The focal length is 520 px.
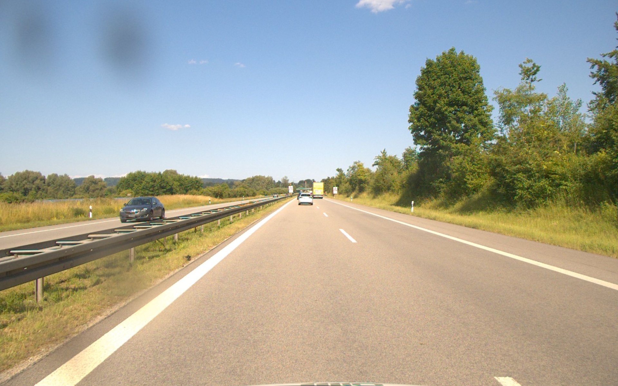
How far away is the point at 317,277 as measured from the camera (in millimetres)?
9476

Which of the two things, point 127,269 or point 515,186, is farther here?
point 515,186

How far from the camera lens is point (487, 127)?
1816 inches

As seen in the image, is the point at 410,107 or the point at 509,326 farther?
the point at 410,107

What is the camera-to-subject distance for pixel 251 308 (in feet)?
22.6

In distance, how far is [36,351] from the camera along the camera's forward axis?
4.93m

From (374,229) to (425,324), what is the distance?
51.5 ft

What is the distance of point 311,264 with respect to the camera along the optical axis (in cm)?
1100

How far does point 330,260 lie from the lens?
11.6 m

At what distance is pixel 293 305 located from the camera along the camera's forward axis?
23.0 ft

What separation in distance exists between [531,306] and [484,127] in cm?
3958

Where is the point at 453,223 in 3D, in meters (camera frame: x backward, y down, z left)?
(-25.95, 1.46, -7.25)

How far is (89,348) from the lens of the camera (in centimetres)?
503

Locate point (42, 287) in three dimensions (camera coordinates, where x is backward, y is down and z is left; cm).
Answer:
(-732, 125, 373)

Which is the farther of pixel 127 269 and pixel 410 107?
pixel 410 107

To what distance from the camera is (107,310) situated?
6.62 meters

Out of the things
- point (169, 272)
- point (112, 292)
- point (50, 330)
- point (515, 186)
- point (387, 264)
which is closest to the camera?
point (50, 330)

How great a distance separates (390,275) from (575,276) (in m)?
3.50

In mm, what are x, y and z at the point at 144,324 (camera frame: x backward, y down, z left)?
(-5977, 1431, 1881)

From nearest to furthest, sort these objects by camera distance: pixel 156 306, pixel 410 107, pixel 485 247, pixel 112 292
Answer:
pixel 156 306 < pixel 112 292 < pixel 485 247 < pixel 410 107

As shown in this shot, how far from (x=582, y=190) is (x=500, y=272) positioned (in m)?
16.0

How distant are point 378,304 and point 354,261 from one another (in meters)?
4.62

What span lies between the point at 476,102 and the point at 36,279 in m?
43.4
